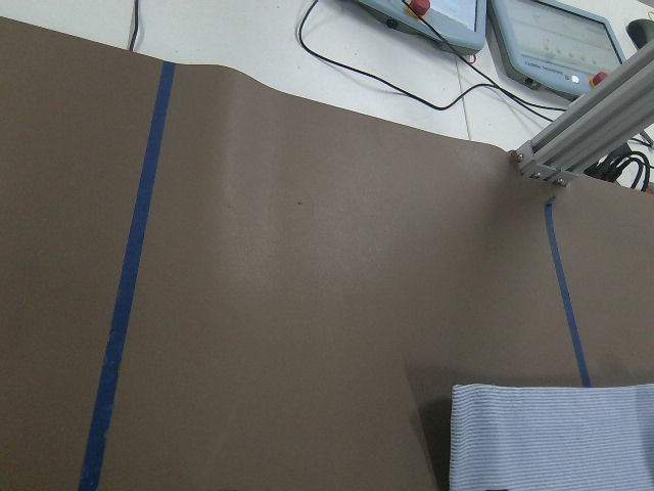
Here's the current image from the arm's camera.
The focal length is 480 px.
1. What's the depth to the point at (251,470) (metres)? Number only.
0.300
2. What's the depth to the point at (7,314) (metres)? Number only.
0.285
3. What's the depth to the point at (633,407) (metres)? Number only.
0.434
4. What's the depth to the point at (194,299) (metres)? Number only.
0.331
5. What's the depth to the point at (271,367) (metres)? Number only.
0.332
6. What's the depth to the point at (633,389) (metres)? Number only.
0.440
7. What depth does the camera see the point at (563,196) at (metres)? Number only.
0.532
